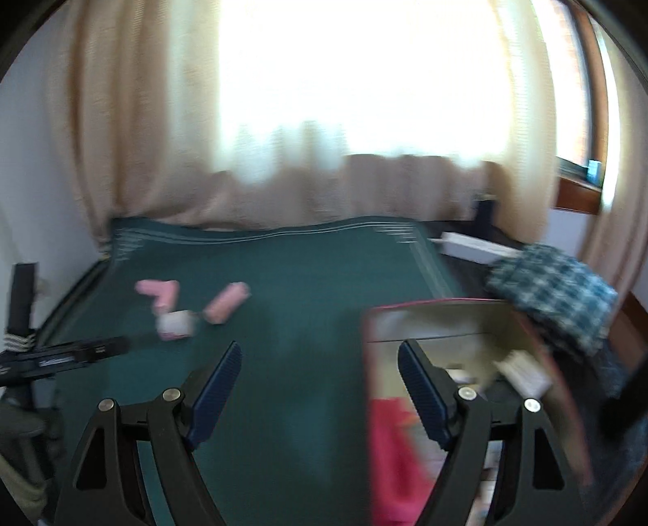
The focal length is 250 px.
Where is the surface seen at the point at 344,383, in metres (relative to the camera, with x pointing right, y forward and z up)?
(0.022, 0.235, -0.124)

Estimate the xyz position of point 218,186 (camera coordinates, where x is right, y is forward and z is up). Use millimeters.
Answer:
(-232, 503, 172)

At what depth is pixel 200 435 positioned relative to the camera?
0.058 m

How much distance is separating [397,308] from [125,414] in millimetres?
243

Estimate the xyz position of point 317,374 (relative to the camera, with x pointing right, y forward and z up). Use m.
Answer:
(-0.007, 0.247, -0.118)

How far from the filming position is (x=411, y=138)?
1.546ft

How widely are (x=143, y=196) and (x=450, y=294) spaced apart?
2.186 feet

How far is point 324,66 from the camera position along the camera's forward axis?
36.8cm

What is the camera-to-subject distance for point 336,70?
0.376 m

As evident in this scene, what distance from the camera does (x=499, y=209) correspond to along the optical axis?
0.514 metres

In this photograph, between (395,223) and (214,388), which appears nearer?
(214,388)

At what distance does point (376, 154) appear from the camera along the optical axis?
1.612 ft

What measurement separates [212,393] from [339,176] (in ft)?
1.576

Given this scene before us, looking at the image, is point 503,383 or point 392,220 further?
point 392,220

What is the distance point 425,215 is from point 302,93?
15.54 inches

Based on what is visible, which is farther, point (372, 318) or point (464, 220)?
point (464, 220)

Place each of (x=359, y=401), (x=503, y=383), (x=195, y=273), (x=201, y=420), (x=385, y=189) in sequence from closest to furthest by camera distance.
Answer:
(x=201, y=420)
(x=503, y=383)
(x=359, y=401)
(x=195, y=273)
(x=385, y=189)

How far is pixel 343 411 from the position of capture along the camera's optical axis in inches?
8.17

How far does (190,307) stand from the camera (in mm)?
355

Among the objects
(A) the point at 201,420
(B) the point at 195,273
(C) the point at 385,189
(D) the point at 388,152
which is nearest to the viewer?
(A) the point at 201,420

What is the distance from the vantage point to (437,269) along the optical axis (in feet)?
1.289

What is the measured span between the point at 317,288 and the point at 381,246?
16.1cm

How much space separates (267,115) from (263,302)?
13.53 inches
